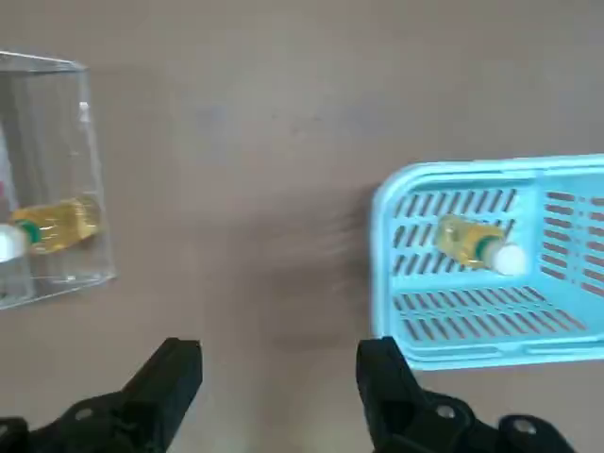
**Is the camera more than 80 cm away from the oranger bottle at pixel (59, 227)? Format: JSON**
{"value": false}

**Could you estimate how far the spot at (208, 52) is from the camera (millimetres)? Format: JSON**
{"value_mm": 507}

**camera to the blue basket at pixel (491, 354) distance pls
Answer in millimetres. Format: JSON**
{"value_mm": 419}

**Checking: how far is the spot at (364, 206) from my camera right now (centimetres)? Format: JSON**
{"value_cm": 55.9}

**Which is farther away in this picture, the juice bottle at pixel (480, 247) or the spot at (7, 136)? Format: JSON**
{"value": "spot at (7, 136)"}

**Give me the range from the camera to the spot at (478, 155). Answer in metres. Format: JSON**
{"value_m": 0.550}

